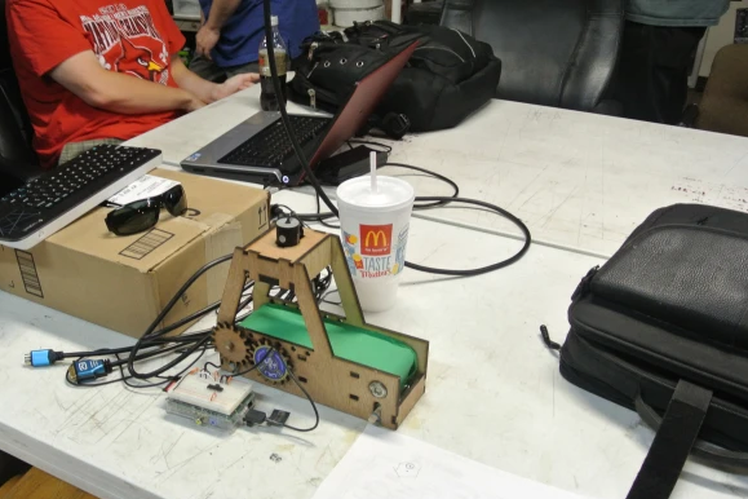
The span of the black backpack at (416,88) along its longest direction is 41.2 cm.
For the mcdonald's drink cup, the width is 8.2 cm.
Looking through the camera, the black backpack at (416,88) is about 165.9 cm away.
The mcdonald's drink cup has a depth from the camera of 106.0 cm.
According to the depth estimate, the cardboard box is 105.3 cm from the camera.
